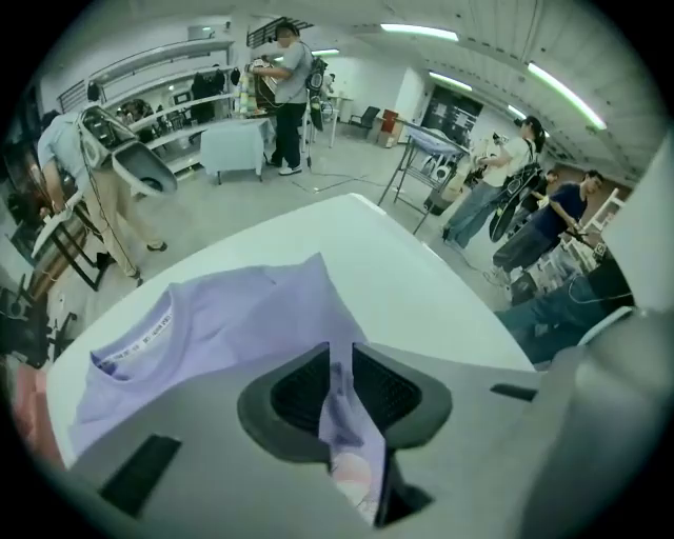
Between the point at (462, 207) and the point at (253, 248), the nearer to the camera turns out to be the point at (253, 248).
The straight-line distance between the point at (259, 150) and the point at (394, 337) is 1.94 meters.
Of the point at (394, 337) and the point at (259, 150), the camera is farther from the point at (259, 150).
